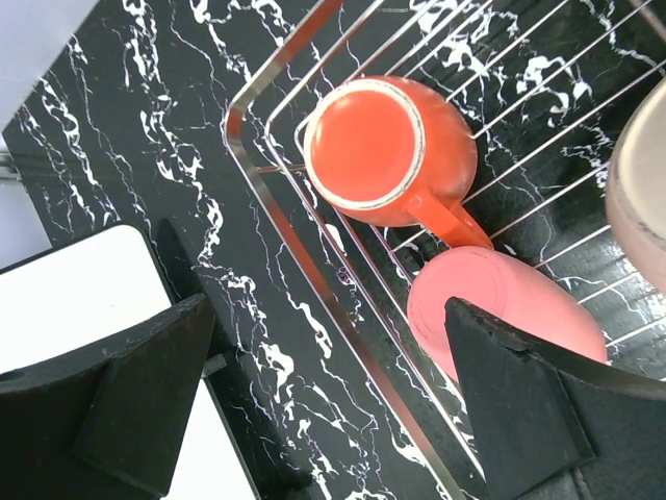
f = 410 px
Question: What's the length of the vector from pixel <88, 258> to pixel <444, 352>? [centimeters] Roughly is fine.
Answer: 36

Question: distance from camera to pixel <301, 158>? [centimeters] Roughly is fine.
Answer: 34

Question: How far does pixel <316, 42> sit from pixel <511, 29>? [centimeters] Roughly is fine.
Answer: 14

Question: Is it the case that pixel <511, 29> is closer to the camera than pixel <325, 407>? (yes/no)
Answer: yes

